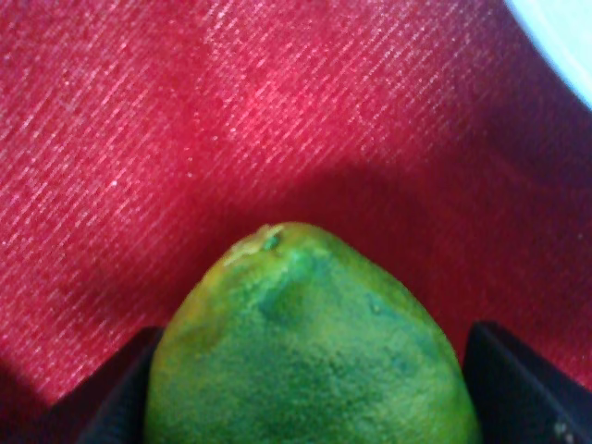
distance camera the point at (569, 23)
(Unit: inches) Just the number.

3.7

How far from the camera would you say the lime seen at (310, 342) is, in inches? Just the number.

3.2

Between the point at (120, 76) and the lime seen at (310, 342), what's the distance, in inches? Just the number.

2.7

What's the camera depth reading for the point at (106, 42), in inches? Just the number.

4.4

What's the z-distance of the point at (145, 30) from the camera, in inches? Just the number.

4.4

